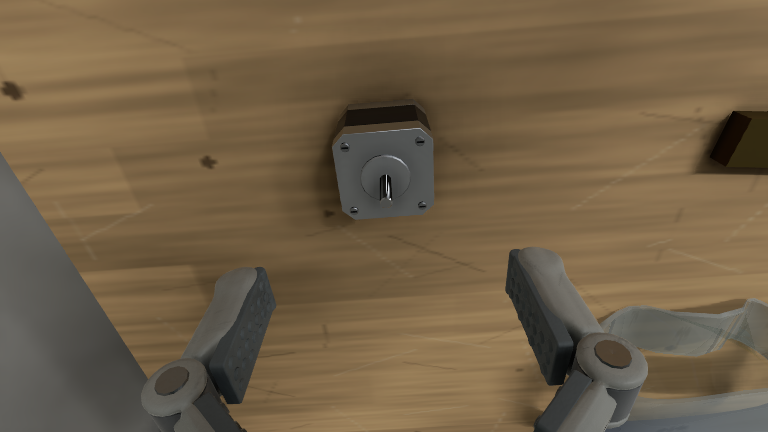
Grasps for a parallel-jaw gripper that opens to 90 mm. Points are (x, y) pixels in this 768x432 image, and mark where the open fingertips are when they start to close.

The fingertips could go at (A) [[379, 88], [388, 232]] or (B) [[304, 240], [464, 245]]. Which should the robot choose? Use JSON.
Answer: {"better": "A", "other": "misses"}

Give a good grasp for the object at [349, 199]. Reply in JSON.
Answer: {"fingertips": [[313, 172], [455, 164]]}

